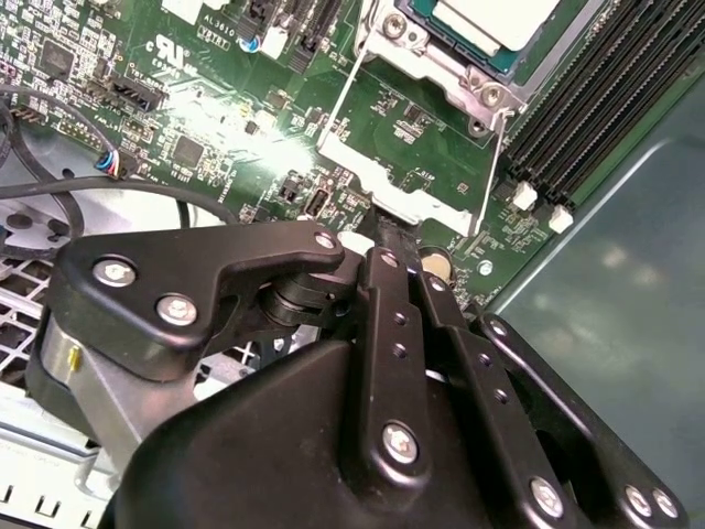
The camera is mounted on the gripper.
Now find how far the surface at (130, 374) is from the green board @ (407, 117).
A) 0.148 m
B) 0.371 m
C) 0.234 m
A

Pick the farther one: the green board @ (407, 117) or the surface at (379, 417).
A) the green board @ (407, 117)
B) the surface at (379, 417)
A

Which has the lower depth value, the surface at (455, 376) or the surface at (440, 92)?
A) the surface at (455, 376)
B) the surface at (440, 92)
A

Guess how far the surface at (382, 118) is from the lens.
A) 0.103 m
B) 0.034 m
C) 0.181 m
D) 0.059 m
C

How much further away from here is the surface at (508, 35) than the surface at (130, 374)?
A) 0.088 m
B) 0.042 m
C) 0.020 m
A

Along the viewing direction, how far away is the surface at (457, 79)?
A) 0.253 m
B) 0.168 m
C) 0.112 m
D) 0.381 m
B

